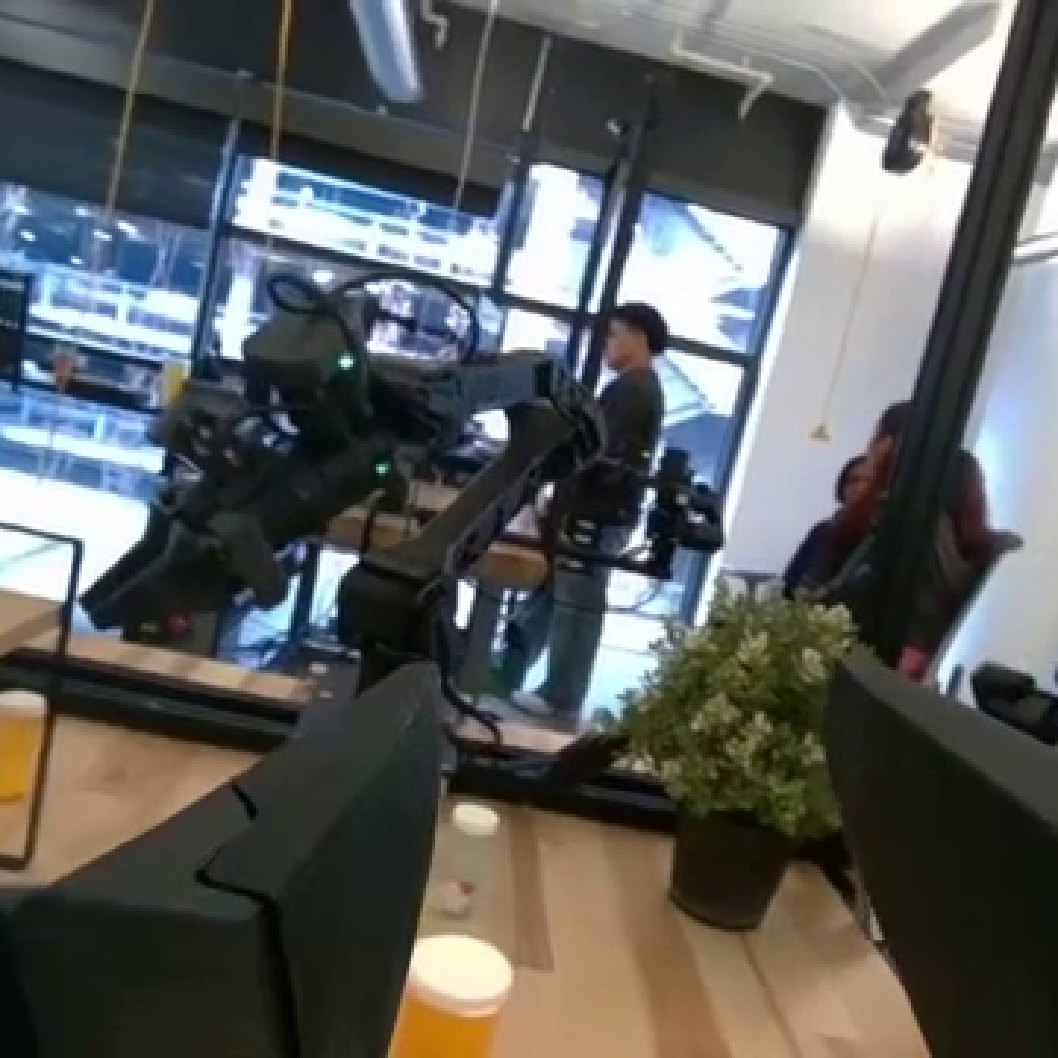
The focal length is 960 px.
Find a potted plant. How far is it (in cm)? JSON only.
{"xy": [721, 721], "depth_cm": 55.7}
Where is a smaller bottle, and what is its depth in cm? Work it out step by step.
Location: (16, 703)
Endpoints: (13, 802), (20, 693)
Span in pixels = sqrt((20 - 13)^2 + (802 - 693)^2) = 109 px
Real span ≈ 6.5 cm
Distance from the camera = focal length * real span / span in pixels = 960 * 6.5 / 109 = 57.2 cm
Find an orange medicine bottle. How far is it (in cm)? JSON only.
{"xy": [459, 980], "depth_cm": 38.5}
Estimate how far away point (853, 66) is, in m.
3.625
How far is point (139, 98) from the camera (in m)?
3.729
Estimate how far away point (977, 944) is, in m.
0.076
